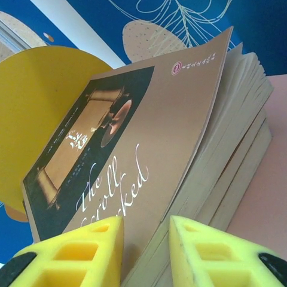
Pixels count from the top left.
depth from camera for the rounded yellow side panel seen at (19, 114)
Use a full sentence.
The distance between the camera and the rounded yellow side panel seen at (19, 114) comes out to 244 mm.
Is pixel (148, 164) in excess of 210 mm from the lens? (yes/no)
No
So how far away from us is pixel (167, 148) in this picture? Use a full sentence.
Pixel (167, 148) lies at roughly 107 mm from the camera.
